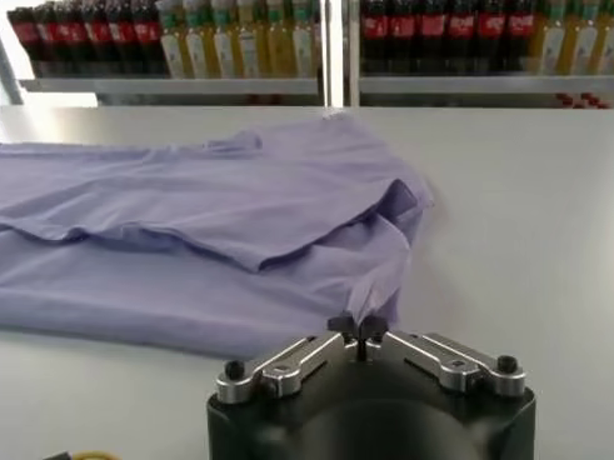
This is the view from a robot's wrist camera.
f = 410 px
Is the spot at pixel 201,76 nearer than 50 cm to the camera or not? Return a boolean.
false
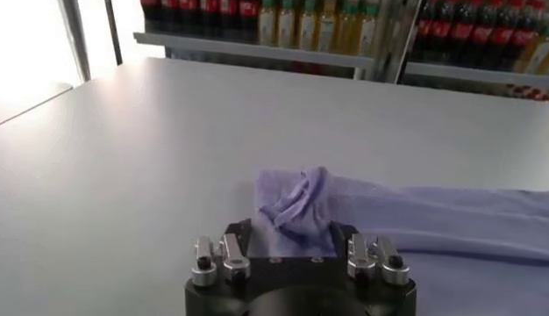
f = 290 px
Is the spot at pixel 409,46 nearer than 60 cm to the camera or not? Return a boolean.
false
